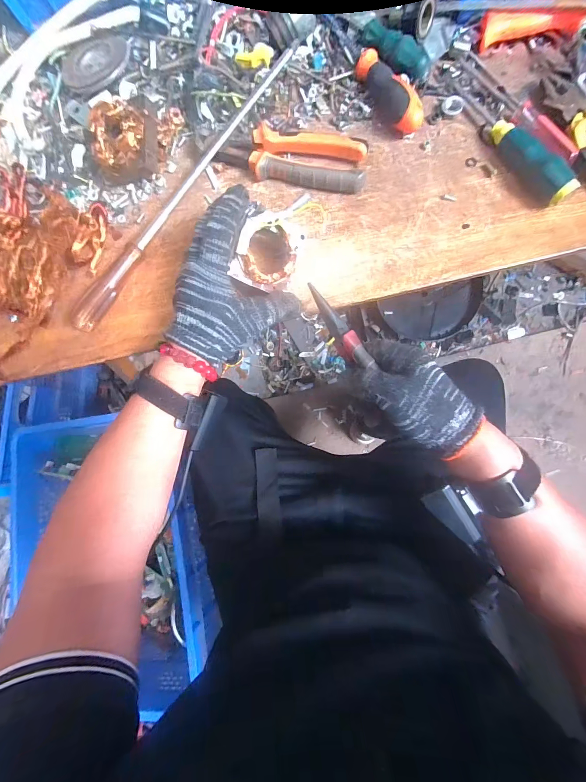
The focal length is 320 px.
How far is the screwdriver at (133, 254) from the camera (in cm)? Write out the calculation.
Edge pixels: (294, 43), (85, 331)
Physical size across the view ≈ 41.4 cm
Size in pixels = √((294 - 85)² + (331 - 43)²) = 356 px
Depth = focal length · physical size / size in pixels = 320 · 41.4 / 356 = 37.2 cm
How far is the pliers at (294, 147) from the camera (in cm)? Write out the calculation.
Edge pixels: (215, 156), (364, 177)
Physical size across the view ≈ 17.3 cm
Size in pixels = √((364 - 215)² + (177 - 156)²) = 150 px
Depth = focal length · physical size / size in pixels = 320 · 17.3 / 150 = 36.9 cm
